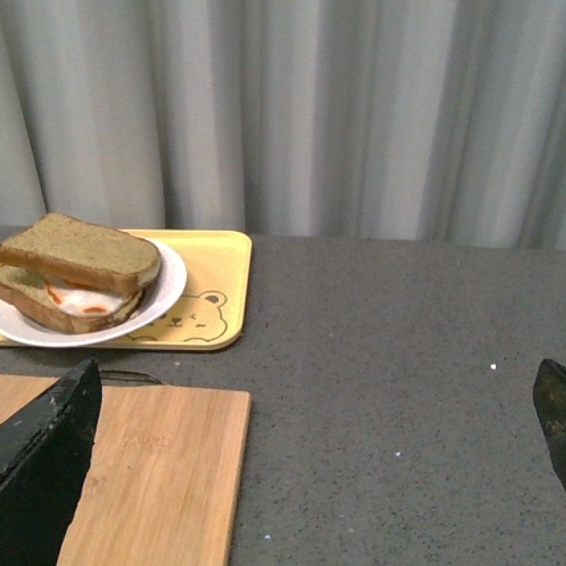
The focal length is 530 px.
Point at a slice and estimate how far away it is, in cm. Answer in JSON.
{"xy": [93, 255], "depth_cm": 51.4}
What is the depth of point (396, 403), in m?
0.45
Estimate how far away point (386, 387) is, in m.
0.47
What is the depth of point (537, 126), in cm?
62.8
